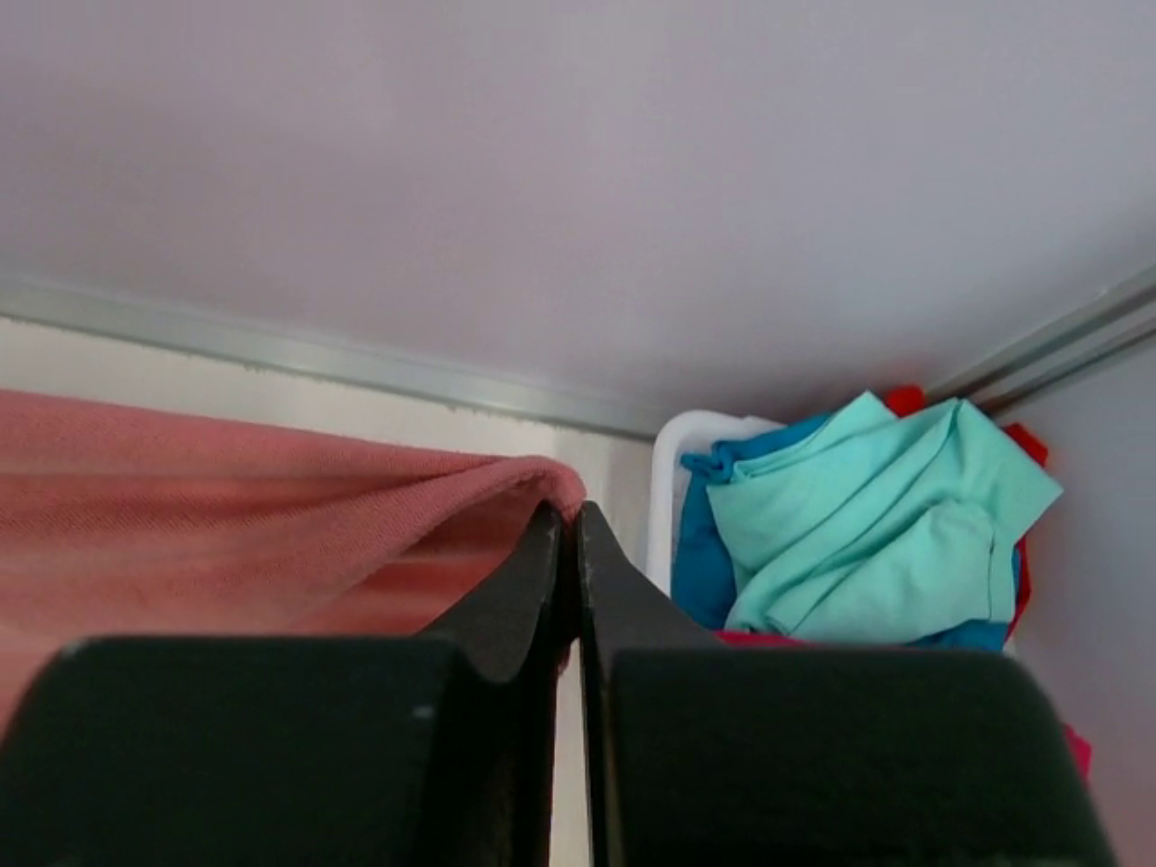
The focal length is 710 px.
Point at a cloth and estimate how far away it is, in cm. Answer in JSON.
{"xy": [900, 515], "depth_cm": 41.0}
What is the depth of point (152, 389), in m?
0.42
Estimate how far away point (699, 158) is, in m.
0.32
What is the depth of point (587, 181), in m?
0.33
